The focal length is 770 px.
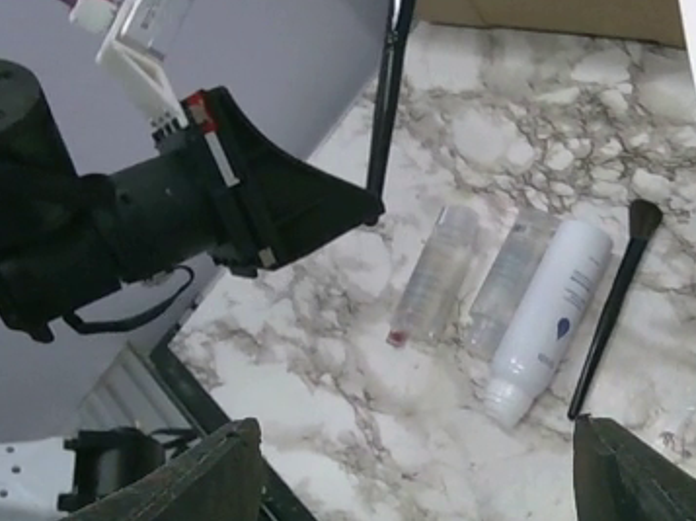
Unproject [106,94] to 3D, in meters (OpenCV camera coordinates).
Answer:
(-0.228, -0.156, 0.783)

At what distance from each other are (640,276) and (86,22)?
0.385 metres

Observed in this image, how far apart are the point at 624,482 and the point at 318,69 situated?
2.736 ft

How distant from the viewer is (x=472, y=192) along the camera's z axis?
68.8 centimetres

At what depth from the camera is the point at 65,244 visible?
0.389 m

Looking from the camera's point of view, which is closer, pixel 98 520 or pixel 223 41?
pixel 98 520

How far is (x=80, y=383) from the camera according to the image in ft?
2.913

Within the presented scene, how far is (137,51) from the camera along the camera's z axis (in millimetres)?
399

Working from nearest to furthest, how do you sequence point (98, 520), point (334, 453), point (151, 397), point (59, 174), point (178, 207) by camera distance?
point (98, 520) → point (59, 174) → point (178, 207) → point (334, 453) → point (151, 397)

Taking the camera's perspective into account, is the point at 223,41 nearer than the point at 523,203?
No

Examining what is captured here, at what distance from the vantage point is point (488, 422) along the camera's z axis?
0.555 meters

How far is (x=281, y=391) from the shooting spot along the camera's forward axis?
0.710m

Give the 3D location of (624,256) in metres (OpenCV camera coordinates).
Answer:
(0.204, -0.004, 0.546)

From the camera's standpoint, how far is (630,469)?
0.105 m

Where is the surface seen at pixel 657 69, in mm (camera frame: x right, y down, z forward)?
(259, -161, 628)

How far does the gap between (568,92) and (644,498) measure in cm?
63.2

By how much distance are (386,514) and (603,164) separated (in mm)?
327

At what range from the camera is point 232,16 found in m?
0.823

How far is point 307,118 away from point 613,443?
819 mm

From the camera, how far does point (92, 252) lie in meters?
0.396

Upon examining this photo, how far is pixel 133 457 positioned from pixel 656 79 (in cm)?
51.4

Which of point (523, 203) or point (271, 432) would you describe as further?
point (271, 432)

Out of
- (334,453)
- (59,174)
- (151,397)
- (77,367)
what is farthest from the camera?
(77,367)
